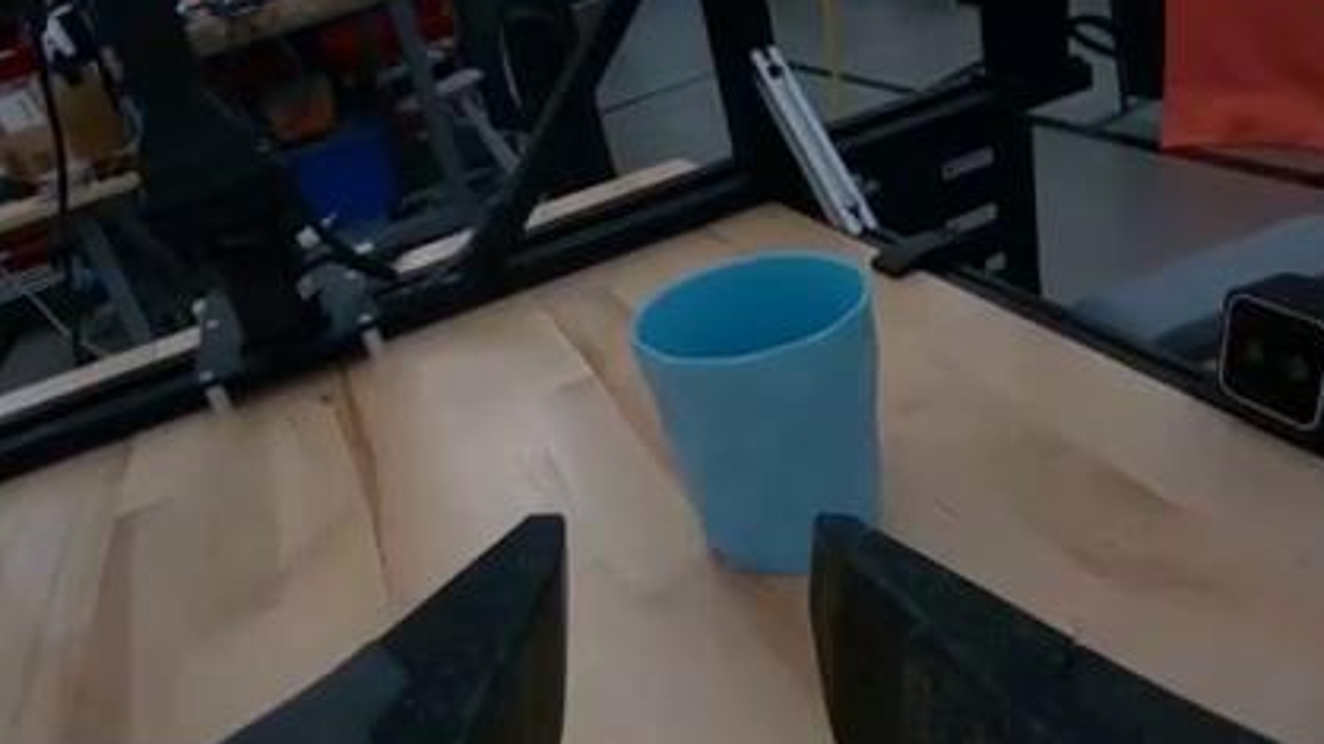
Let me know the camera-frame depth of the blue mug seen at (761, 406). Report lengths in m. 0.345 m
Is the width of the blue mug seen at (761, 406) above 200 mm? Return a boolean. false
